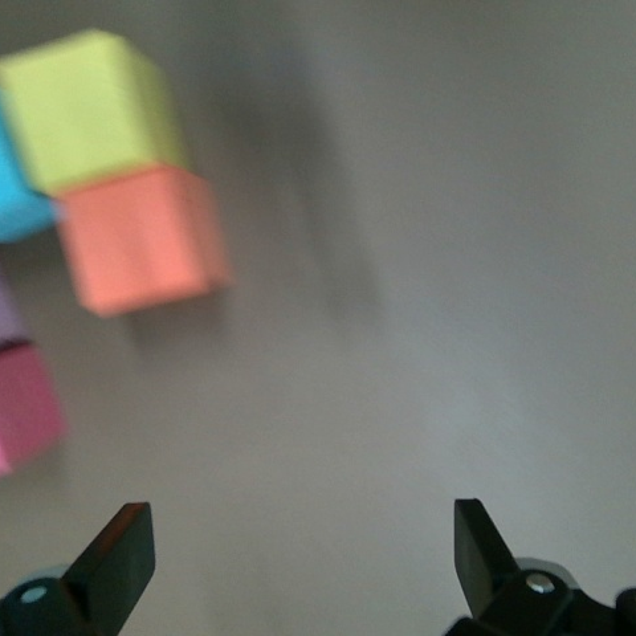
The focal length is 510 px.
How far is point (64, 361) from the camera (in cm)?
32.6
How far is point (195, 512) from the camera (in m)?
0.339
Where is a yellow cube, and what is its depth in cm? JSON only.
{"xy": [86, 102], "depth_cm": 24.6}
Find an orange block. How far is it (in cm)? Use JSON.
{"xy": [142, 239], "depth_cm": 26.1}
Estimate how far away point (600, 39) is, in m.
0.288
